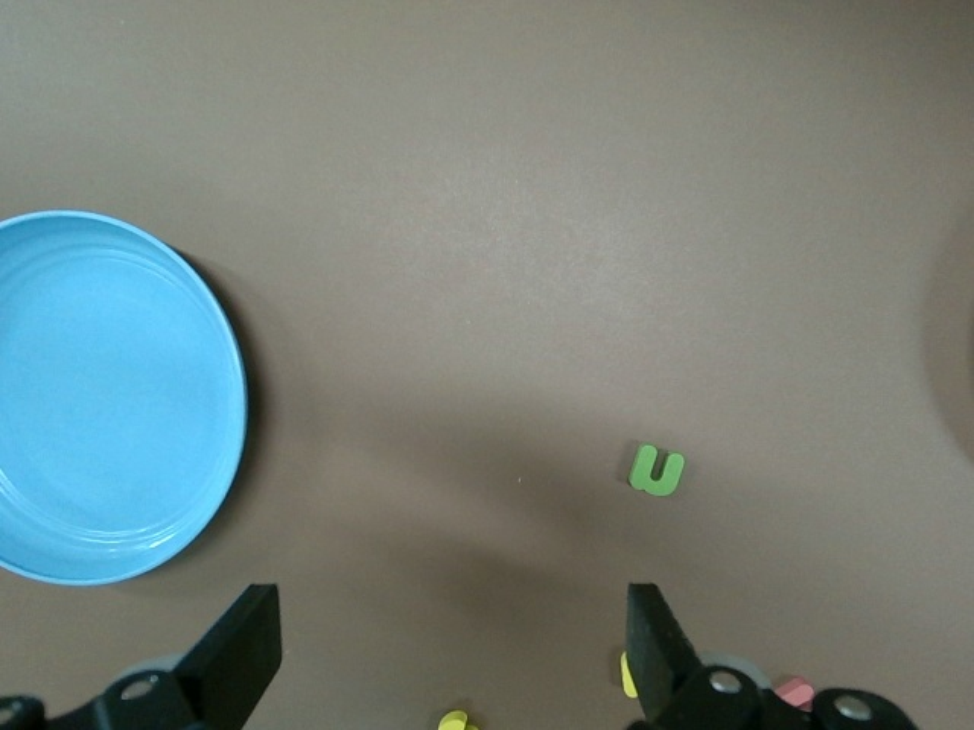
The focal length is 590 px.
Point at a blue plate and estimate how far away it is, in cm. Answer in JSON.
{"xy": [124, 391], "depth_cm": 32.6}
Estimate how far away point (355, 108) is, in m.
0.31
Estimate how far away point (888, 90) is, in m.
0.29
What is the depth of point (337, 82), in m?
0.31
